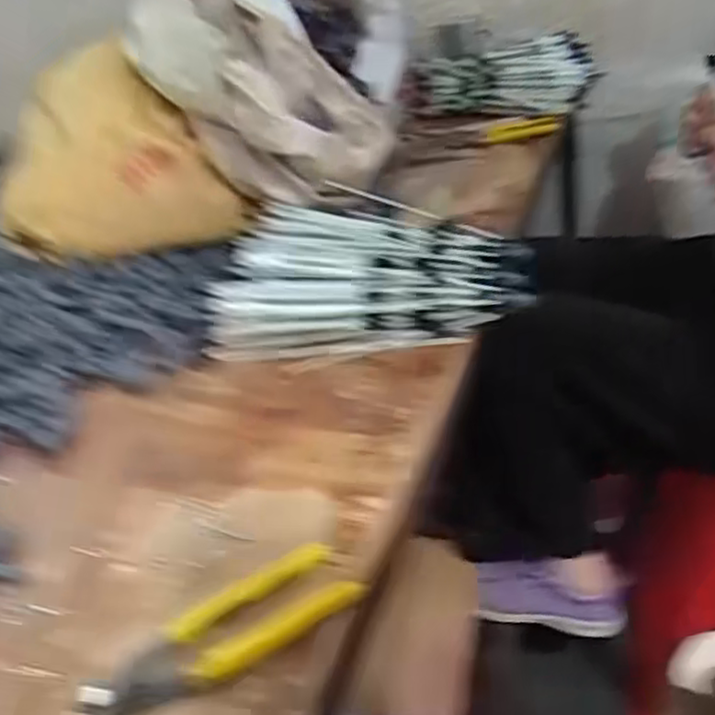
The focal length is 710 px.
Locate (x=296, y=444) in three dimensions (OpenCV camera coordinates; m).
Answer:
(-0.050, 0.071, 0.575)

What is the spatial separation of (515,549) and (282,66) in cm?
85.6

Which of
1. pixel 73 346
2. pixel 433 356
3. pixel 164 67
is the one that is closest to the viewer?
pixel 433 356

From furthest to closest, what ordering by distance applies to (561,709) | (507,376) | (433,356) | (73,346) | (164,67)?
(561,709) > (507,376) > (164,67) > (73,346) > (433,356)

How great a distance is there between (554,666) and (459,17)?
4.035ft

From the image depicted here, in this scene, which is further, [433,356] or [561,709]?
[561,709]

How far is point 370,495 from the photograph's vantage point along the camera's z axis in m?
0.508

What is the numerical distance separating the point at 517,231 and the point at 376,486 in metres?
0.612

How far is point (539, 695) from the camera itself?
1.170m

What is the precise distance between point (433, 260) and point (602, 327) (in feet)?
1.021

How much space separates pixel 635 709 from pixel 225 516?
93.7cm

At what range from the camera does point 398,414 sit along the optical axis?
58.1 centimetres

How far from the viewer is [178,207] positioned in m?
0.857

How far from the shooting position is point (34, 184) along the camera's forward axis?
2.682 feet

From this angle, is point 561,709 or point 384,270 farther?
point 561,709

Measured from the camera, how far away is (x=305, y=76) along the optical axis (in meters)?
1.075

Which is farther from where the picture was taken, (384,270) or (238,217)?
(238,217)

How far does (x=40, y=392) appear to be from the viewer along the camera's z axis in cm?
69.0

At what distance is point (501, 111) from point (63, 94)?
705 mm

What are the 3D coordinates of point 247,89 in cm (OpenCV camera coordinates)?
(-13.3, -32.2, 86.4)

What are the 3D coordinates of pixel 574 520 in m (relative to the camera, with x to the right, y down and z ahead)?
(0.364, 0.274, 1.198)

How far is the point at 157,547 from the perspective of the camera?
19.76 inches

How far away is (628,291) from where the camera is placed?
0.918 metres
